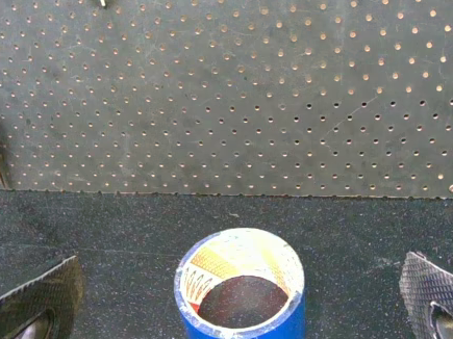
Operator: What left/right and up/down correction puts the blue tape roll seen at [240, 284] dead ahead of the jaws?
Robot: 0.5 cm left; 15.5 cm down.
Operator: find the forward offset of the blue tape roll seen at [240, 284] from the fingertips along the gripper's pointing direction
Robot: About 12.5 cm.
